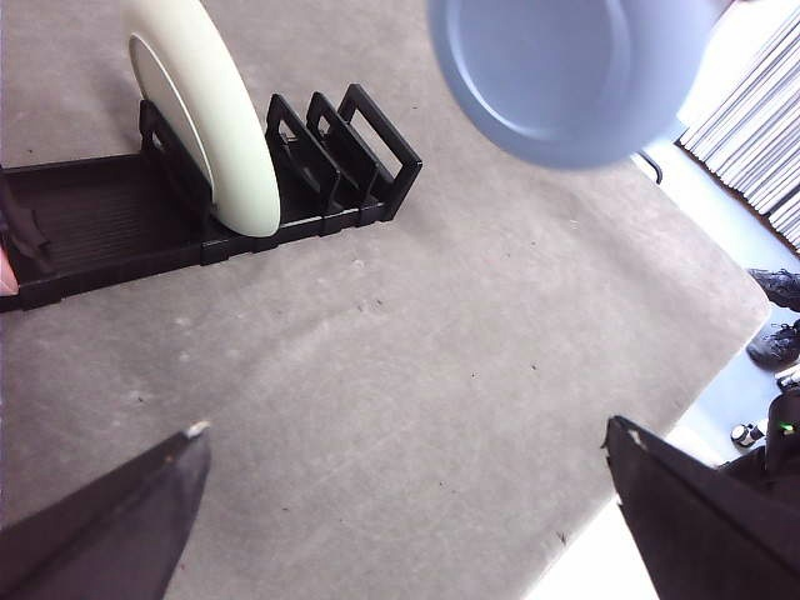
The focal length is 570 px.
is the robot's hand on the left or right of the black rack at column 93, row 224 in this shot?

Right.

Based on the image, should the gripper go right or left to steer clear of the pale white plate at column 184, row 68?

Right.

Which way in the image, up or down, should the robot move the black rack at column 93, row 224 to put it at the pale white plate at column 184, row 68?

Up.

